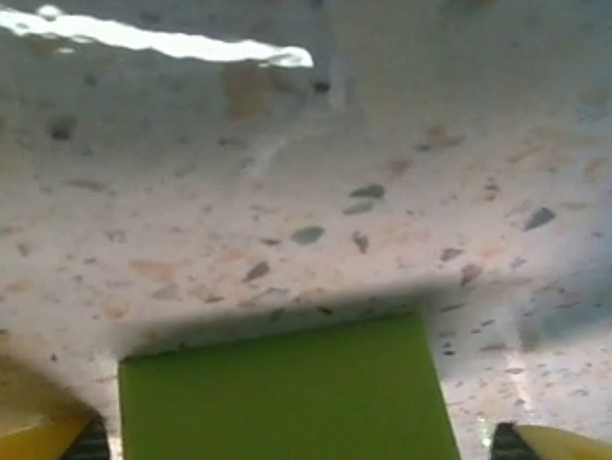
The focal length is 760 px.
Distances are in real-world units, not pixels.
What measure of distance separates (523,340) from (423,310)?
22 millimetres

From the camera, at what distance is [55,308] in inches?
2.54

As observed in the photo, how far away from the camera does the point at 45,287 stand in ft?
0.199

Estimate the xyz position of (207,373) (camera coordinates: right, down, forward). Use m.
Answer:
(-0.010, 0.014, 0.076)

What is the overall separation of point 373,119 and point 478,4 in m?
0.011

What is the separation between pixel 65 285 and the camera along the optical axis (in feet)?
0.200

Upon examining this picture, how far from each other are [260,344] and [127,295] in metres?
0.018

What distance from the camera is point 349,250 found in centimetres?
6.5

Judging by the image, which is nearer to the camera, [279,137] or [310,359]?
[279,137]

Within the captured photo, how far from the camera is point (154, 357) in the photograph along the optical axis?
0.252 ft

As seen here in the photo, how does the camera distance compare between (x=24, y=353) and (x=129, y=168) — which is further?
(x=24, y=353)

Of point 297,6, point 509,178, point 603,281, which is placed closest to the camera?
point 297,6

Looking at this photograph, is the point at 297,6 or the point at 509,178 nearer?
the point at 297,6

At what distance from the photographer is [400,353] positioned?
7.8cm

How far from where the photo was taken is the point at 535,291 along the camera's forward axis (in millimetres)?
82

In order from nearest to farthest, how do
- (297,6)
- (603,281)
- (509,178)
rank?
(297,6)
(509,178)
(603,281)

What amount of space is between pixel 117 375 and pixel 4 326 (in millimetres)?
15

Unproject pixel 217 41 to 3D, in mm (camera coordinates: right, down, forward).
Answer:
(-5, -10, 40)

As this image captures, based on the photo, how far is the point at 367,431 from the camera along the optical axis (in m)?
0.074

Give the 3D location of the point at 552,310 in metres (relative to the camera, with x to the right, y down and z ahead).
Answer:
(0.028, 0.009, 0.089)

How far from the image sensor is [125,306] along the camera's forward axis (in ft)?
0.219

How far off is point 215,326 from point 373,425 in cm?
1.8
